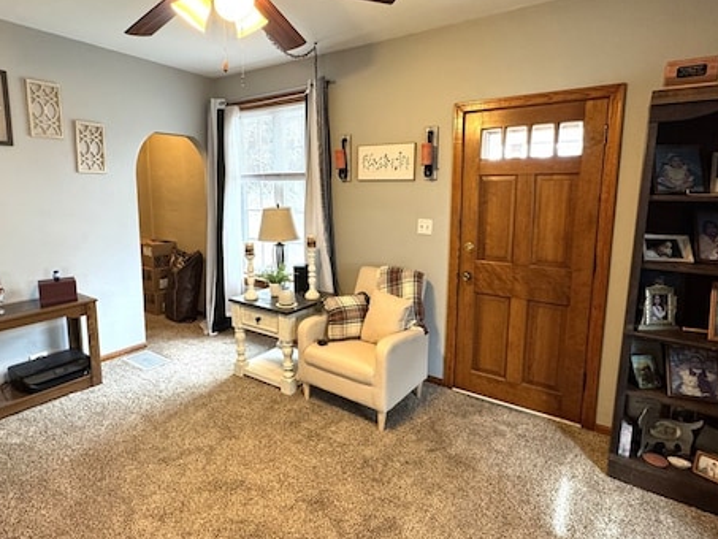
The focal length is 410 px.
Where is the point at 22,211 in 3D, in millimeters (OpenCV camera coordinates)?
(-2396, -417, 2710)

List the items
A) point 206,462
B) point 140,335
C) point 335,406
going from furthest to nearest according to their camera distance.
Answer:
point 140,335 > point 335,406 > point 206,462

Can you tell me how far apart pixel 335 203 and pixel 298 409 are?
1628 millimetres

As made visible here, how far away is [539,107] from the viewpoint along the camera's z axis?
2.50 m

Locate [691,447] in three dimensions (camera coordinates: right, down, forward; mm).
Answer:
(1678, 893, 2286)

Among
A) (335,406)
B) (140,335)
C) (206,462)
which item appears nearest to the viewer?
(206,462)

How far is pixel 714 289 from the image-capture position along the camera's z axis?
2.06m

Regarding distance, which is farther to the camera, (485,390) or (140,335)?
(140,335)

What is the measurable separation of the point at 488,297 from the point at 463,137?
110 centimetres

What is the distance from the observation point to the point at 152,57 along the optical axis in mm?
3240

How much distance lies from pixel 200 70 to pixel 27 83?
1441mm

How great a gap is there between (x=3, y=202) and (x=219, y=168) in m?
1.70

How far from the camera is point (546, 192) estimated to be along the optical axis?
101 inches

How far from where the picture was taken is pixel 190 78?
12.1ft

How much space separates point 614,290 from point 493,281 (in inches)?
26.2

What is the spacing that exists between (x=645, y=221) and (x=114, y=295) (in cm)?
374

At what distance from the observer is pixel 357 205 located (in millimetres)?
3298

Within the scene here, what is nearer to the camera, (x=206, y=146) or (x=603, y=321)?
(x=603, y=321)

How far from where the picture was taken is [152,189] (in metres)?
5.04

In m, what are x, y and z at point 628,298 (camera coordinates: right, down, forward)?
(1.31, 0.13, 2.13)

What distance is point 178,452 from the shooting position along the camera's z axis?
2.30 m

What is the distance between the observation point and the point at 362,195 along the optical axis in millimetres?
3259

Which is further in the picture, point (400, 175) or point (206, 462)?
point (400, 175)
